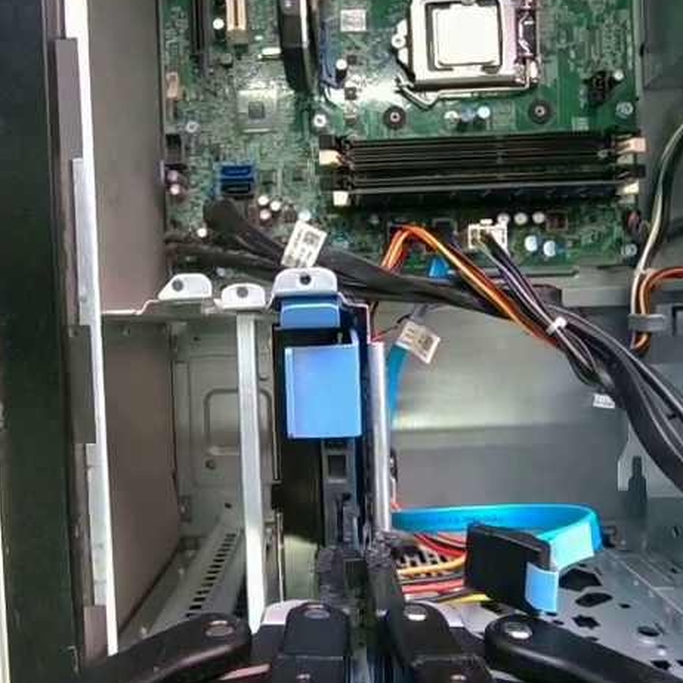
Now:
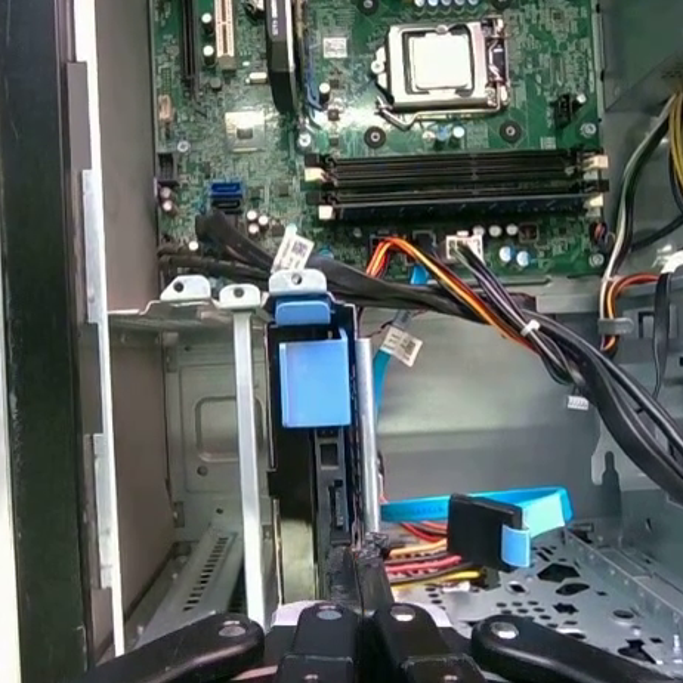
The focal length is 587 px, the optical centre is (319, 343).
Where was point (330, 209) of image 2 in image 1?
[345, 194]
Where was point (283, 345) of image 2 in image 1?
[288, 349]
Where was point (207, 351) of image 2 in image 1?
[217, 341]
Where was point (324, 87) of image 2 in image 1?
[341, 64]
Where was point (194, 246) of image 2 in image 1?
[203, 232]
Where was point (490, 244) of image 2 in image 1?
[515, 232]
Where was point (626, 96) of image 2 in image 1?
[667, 73]
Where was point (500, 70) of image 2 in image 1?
[530, 44]
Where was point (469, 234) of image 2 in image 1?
[493, 222]
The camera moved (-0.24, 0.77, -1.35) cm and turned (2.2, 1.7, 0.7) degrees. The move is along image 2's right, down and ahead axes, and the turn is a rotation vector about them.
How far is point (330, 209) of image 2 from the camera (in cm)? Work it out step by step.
In image 1: (345, 194)
Lens distortion: small
With the camera's turn undone = (345, 194) rotated by (-2.2, -1.7, -0.7) degrees = (326, 218)
Shift in y = 218 - 209 = 9 px, too small to triangulate
Estimated depth ≈ 29.8 cm
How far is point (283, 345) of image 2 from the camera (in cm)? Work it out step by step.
In image 1: (288, 349)
Lens distortion: small
With the camera's turn undone = (288, 349) rotated by (-2.2, -1.7, -0.7) degrees = (271, 372)
Shift in y = 372 - 345 = 27 px
Pixels from centre = 372 - 343 = 29 px
Depth = (focal length * move down - pixels from centre * move ahead) / shift = (587 * 0.77 - 29 * (-1.35)) / 27 = (451.99 - (-39.15)) / 27 = 491.14 / 27 = 18.2 cm
